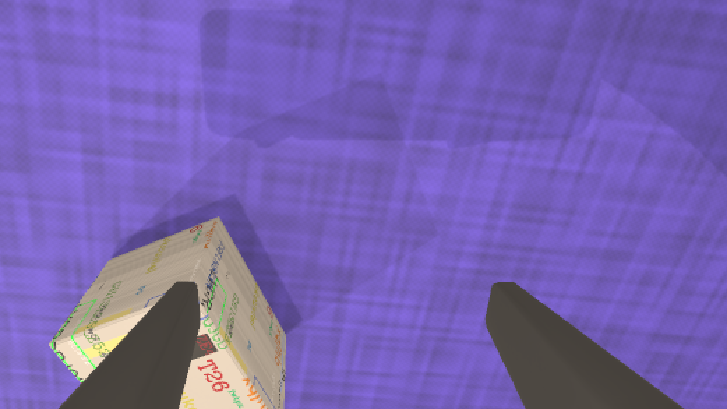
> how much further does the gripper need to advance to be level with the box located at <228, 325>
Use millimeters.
33
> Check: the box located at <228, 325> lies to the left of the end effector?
Yes.
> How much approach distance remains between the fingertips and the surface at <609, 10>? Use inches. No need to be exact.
3
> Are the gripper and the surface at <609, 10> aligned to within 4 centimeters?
No.
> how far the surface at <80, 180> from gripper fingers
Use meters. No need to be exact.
0.12
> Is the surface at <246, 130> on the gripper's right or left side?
left
